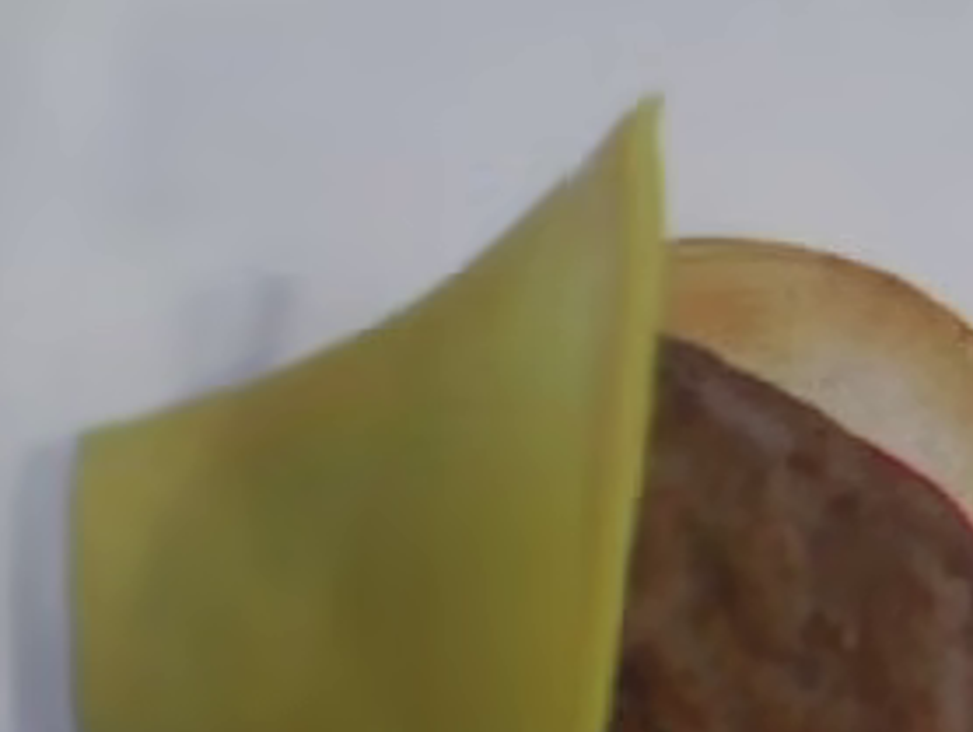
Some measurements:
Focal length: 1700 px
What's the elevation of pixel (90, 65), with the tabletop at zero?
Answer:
0 millimetres
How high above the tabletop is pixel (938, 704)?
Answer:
40 millimetres
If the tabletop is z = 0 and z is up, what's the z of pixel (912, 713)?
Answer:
40 millimetres
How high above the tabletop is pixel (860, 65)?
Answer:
0 millimetres
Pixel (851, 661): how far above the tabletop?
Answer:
39 millimetres
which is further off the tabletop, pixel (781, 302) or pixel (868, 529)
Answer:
pixel (868, 529)
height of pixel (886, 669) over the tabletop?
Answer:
40 millimetres
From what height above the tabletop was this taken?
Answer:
208 millimetres
